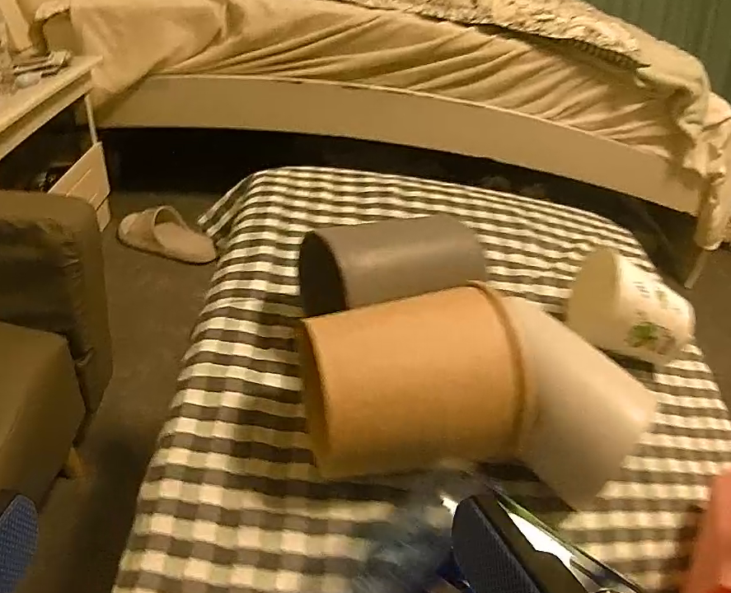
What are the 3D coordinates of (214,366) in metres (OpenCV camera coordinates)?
(-0.082, 0.038, 0.266)

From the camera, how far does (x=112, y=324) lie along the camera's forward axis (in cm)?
93.0

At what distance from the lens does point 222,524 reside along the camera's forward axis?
0.20 metres

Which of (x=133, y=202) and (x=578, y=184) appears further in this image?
(x=578, y=184)

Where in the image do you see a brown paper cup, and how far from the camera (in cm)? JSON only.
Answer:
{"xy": [415, 378], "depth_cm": 19.4}

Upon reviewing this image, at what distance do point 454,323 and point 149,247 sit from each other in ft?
3.50

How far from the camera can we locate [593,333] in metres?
0.31

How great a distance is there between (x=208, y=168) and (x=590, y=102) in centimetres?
108.9

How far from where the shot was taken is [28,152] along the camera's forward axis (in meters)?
0.94

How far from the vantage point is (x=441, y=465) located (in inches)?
6.86

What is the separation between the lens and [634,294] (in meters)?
0.29

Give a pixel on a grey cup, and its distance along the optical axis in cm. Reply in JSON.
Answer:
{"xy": [395, 267], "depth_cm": 26.1}

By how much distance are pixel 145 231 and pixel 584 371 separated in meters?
1.12

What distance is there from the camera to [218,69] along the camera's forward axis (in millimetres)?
1066

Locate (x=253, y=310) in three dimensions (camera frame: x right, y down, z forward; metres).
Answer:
(-0.068, 0.008, 0.304)

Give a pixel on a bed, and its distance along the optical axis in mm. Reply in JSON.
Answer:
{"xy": [386, 28], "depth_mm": 1031}

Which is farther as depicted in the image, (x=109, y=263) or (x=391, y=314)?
(x=109, y=263)

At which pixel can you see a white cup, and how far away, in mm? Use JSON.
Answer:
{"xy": [584, 415], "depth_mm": 210}

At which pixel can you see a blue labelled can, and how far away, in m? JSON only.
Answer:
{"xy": [436, 580], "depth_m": 0.145}

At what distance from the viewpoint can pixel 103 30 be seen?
0.98 meters

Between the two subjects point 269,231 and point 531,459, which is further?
point 269,231

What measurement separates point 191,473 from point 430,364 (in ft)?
0.40
